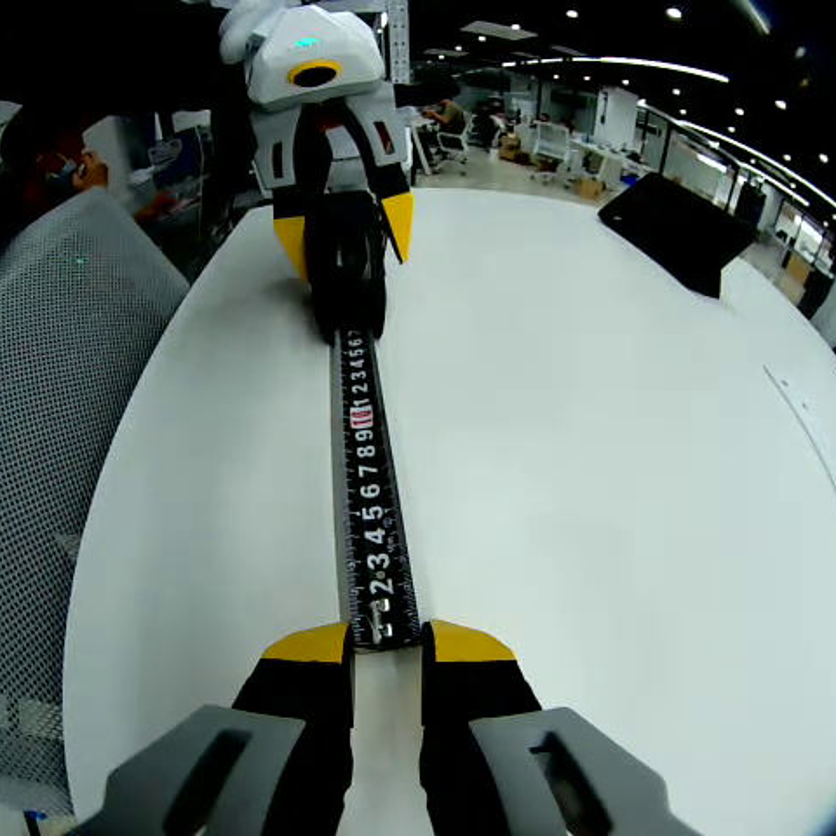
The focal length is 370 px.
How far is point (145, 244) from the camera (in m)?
0.272
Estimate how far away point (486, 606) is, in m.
0.132
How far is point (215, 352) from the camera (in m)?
0.234
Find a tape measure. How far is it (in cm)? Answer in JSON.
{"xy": [378, 573], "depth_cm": 12.8}
